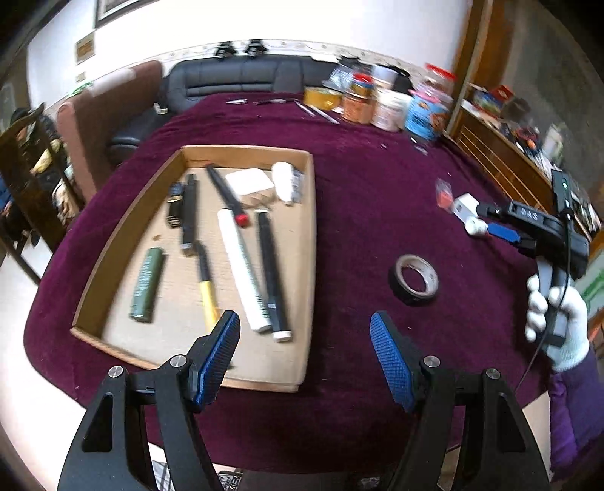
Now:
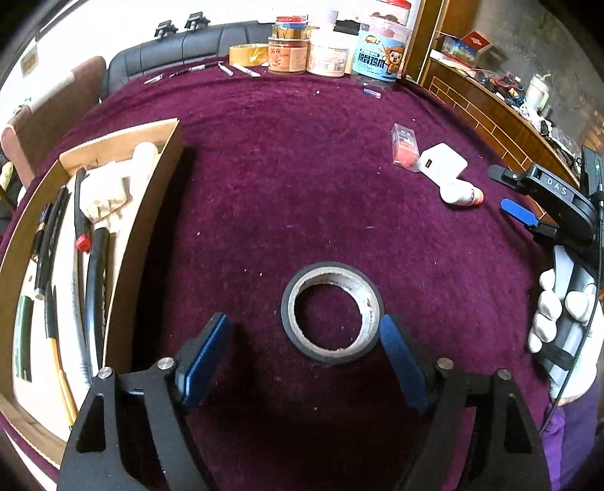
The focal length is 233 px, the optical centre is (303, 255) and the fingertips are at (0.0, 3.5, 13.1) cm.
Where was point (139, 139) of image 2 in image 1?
[278, 158]
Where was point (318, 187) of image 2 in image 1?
[397, 216]
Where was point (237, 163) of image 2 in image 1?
[346, 193]
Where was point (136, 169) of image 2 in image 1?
[281, 180]
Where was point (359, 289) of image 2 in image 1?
[427, 269]
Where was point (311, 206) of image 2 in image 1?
[396, 227]
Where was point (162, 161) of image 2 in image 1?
[311, 180]
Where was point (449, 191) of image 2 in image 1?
[471, 226]
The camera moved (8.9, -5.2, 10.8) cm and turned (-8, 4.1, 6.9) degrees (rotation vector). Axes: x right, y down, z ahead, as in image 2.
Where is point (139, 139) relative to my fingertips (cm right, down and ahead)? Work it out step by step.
In image 1: (278, 158)
Lens distortion: too large to triangulate
Estimated depth ≈ 17.8 cm
Right of the camera ≈ -17.3 cm
Down from the camera ≈ -12.3 cm
Offset = (right, down, depth) − fingertips = (-17.3, -12.3, 17.8) − (0.0, 3.5, 13.1) = (-17.3, -15.8, 4.7) cm
Between the fingers? no
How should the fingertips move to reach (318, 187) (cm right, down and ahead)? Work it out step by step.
In image 1: (397, 216)
Lens distortion: too large to triangulate
Estimated depth ≈ 19.2 cm
Right of the camera ≈ 1.3 cm
Down from the camera ≈ -5.8 cm
Offset = (right, down, depth) − fingertips = (1.3, -5.8, 19.2) − (0.0, 3.5, 13.1) = (1.3, -9.3, 6.1) cm
Between the fingers? no
